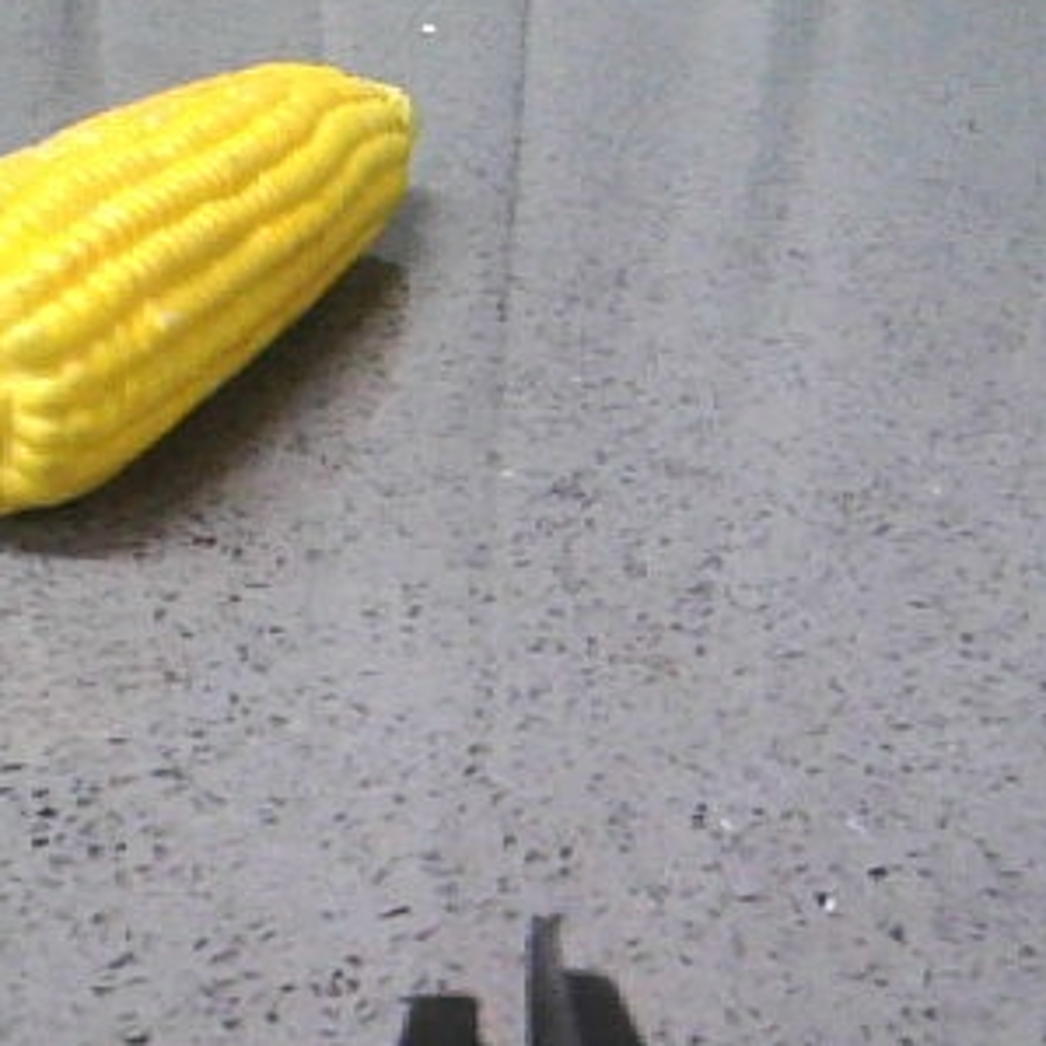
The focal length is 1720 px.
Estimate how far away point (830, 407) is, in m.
0.334
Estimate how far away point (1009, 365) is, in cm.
35.6
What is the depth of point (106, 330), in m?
0.259
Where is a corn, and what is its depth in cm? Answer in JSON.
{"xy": [26, 323], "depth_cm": 25.0}
